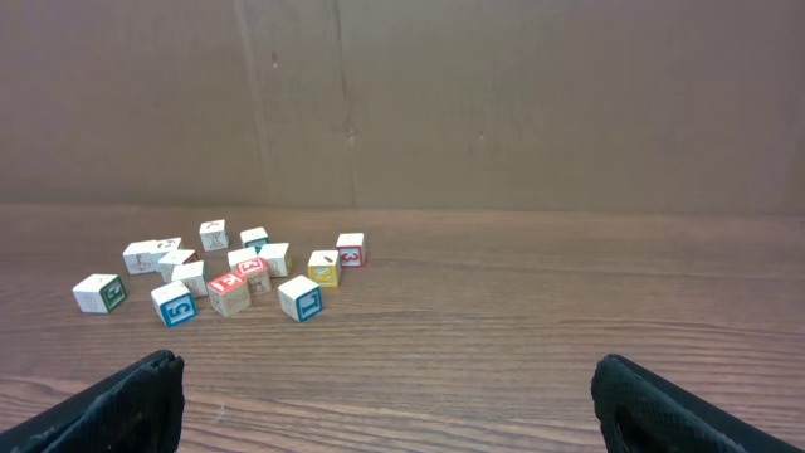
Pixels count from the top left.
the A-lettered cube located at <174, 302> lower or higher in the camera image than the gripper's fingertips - higher
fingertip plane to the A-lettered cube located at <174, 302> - 0.260 m
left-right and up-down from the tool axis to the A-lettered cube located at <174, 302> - left: 0.224 m / down: 0.165 m
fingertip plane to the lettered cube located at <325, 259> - 0.320 m
